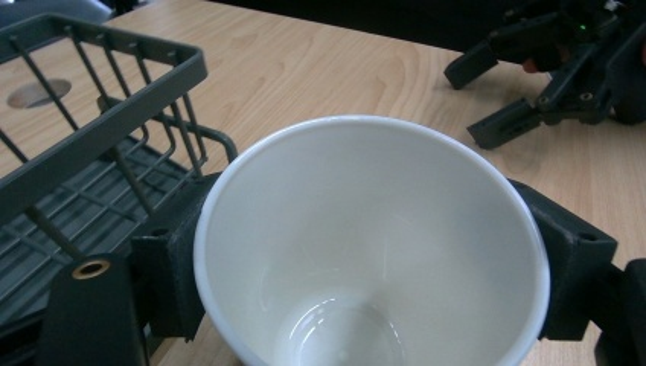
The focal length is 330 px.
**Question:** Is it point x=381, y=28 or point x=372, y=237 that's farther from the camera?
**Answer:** point x=381, y=28

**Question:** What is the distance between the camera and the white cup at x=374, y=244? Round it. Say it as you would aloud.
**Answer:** eleven centimetres

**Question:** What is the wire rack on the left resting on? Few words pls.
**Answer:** on the table

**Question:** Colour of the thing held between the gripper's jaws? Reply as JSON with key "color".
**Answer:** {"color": "white"}

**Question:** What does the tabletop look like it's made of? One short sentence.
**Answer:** It looks like wood or a wood-effect laminate.

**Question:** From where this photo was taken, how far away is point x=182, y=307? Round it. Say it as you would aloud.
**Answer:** seven centimetres

